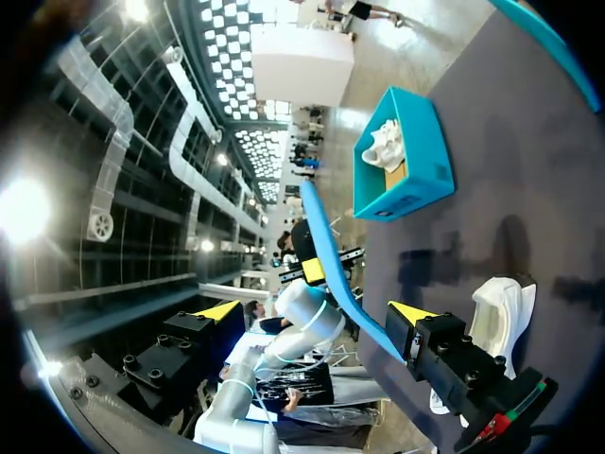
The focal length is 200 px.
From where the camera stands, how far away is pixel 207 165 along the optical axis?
19.304ft

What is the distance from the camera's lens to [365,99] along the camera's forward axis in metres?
3.086

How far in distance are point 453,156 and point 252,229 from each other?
771.6 centimetres

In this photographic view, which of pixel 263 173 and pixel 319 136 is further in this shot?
pixel 263 173

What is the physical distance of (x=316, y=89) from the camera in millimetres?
4538

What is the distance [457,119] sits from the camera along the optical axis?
33.4cm

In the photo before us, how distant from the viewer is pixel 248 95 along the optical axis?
5.183m

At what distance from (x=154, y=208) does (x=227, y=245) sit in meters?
3.632

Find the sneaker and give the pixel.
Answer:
(492, 323)

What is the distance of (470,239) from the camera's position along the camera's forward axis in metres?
0.324

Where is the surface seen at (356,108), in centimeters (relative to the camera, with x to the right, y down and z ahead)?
(86.8, -262.9, 357.2)

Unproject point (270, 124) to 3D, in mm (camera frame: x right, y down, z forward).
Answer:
(-1725, -4144, 6710)

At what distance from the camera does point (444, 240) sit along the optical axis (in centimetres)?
40.9

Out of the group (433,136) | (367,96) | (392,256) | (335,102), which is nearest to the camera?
(433,136)

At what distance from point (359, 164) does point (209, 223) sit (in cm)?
692.3

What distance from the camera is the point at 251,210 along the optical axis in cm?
760.6

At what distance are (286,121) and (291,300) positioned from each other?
7610 mm

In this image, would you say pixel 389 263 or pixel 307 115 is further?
pixel 307 115

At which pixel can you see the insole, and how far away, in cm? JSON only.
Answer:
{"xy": [331, 274], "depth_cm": 17.6}
